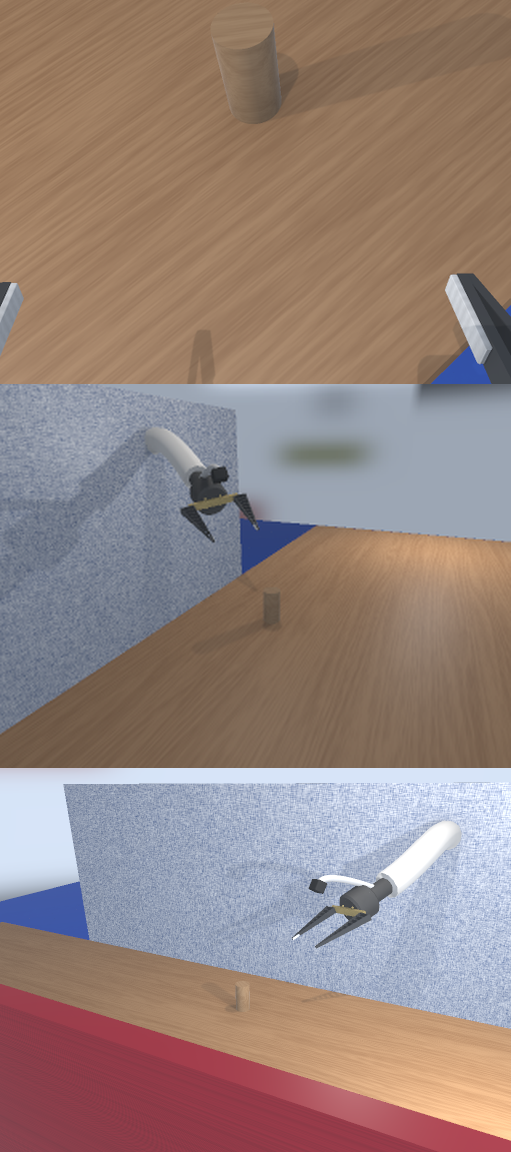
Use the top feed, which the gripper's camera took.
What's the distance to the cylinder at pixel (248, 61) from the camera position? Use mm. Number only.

228

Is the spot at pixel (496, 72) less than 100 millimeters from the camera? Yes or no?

No

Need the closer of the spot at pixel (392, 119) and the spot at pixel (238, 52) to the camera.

spot at pixel (238, 52)

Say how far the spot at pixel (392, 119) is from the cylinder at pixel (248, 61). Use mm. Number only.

85

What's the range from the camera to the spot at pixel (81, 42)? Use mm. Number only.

315

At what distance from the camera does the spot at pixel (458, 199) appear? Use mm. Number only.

237

